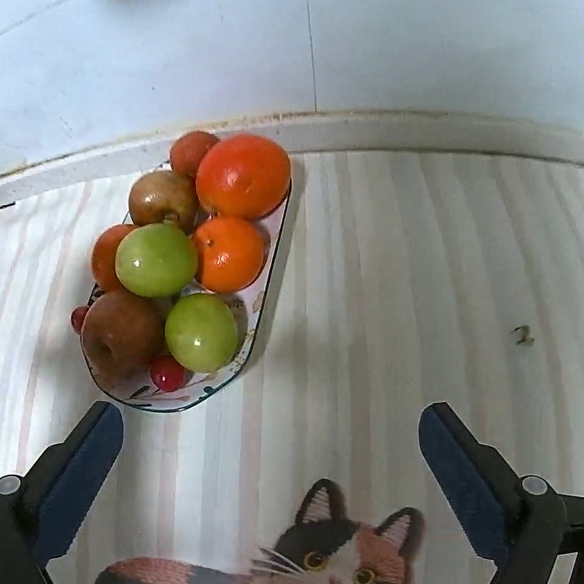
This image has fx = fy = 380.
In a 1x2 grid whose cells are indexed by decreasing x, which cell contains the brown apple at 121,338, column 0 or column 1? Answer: column 1
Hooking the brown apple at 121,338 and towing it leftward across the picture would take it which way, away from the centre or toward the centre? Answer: away from the centre
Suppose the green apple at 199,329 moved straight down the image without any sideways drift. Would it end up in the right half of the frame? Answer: no
